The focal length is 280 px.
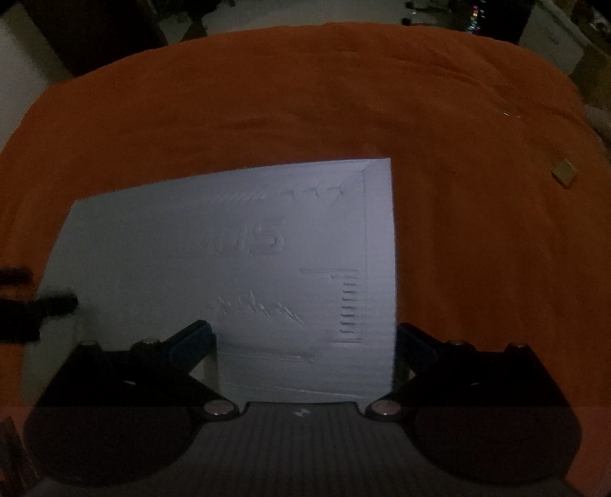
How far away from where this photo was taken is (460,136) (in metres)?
0.345

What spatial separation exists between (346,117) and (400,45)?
24.9 centimetres

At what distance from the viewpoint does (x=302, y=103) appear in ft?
1.255

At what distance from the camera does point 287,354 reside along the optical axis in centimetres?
11.8

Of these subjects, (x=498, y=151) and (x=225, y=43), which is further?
(x=225, y=43)

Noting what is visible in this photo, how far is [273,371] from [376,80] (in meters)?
0.454

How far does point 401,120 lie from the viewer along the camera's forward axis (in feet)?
1.183

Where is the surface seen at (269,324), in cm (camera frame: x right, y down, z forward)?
(-1.8, 2.8, 12.3)

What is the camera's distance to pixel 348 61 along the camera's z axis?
16.10 inches

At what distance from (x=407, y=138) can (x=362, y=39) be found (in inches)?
10.99

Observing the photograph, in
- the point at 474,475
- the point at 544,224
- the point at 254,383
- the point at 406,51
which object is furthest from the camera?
the point at 406,51

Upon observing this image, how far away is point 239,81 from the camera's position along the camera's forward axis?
41.7cm

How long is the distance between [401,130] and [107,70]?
805 mm

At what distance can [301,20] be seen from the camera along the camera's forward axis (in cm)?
136.2

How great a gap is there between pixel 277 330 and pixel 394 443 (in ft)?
0.274

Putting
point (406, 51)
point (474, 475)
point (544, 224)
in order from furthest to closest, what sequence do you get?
1. point (406, 51)
2. point (544, 224)
3. point (474, 475)

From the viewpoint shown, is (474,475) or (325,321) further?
(325,321)

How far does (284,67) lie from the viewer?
1.371 ft

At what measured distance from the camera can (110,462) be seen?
0.102 ft

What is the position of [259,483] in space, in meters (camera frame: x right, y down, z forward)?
(-0.008, 0.036, 0.035)

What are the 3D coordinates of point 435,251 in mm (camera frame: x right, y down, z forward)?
(136, -11, 289)

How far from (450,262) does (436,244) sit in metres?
0.025
